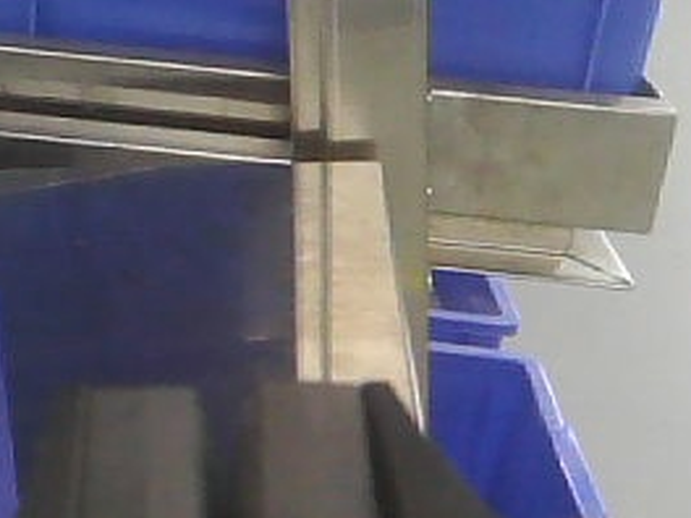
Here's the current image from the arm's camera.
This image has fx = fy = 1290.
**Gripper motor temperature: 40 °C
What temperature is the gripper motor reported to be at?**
40 °C

**The low blue crate seen at <503, 425> is it farther from camera than point <626, 446>? Write 1 for yes and 0 for no.**
0

**Estimate the camera's range to point <184, 330>.**
17.7 inches.

**Is the distance from the camera to point <621, 43> greater than the distance to point <475, 328>? Write 1 for yes and 0 for no.**
0

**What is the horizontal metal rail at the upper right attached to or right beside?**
the vertical metal post

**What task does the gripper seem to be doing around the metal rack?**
handling bins on a rack

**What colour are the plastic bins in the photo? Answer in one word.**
Blue

